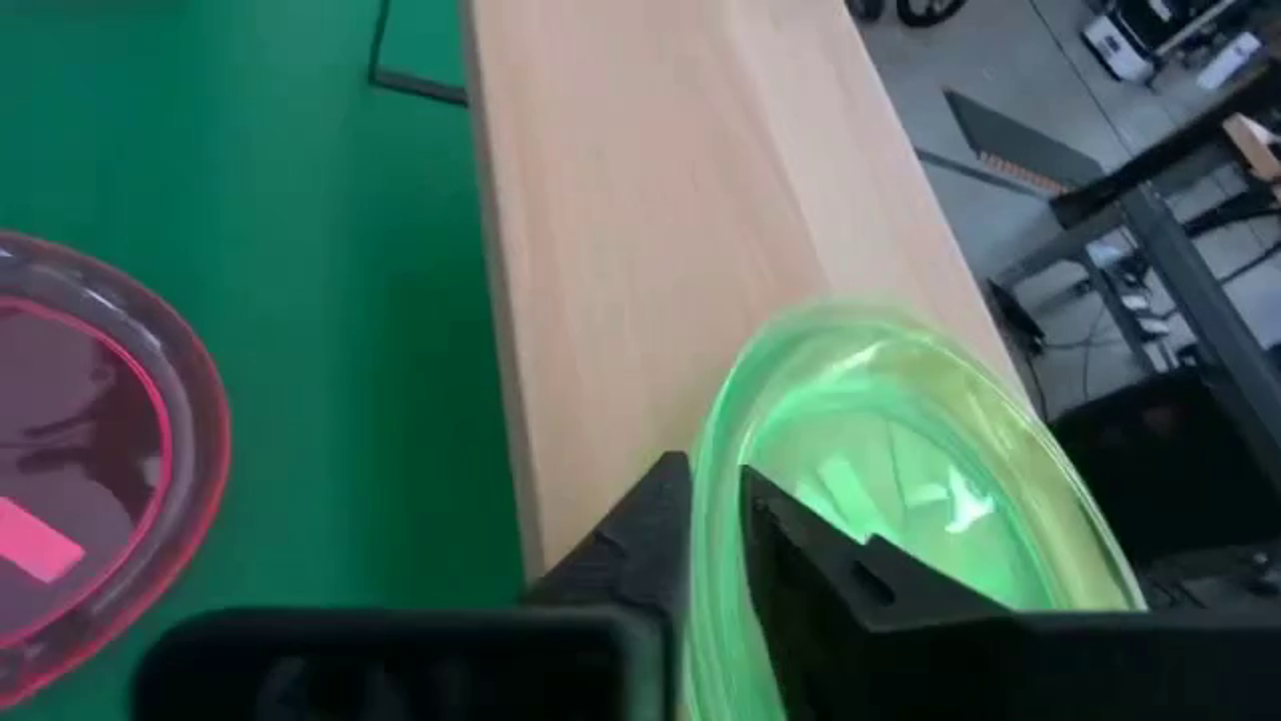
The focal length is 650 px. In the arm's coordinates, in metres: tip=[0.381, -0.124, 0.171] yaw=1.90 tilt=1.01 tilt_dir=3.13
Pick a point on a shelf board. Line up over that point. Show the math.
Shelf board: at (641, 241)
Where the gripper would land: (452, 634)
Error right in the picture ≈ 0.001 m
Error up in the picture ≈ 0.074 m
Picture right, in the arm's axes = (cos(yaw), sin(yaw)) = (cos(1.90), sin(1.90)) = (-0.323, 0.946)
Picture up, in the arm's axes = (-sin(yaw), cos(yaw)) = (-0.946, -0.323)
Move = error right × picture right + error up × picture up = 0.001 × (-0.323, 0.946) + 0.074 × (-0.946, -0.323) = (-0.070, -0.023) m
New position = tip + move = (0.381, -0.124) + (-0.070, -0.023) = (0.311, -0.147) m
Distance to move = √((-0.070)² + (-0.023)²) = 0.074 m
Lined up before the move (within 0.02 m)? 0.074 ≥ 0.02, so no
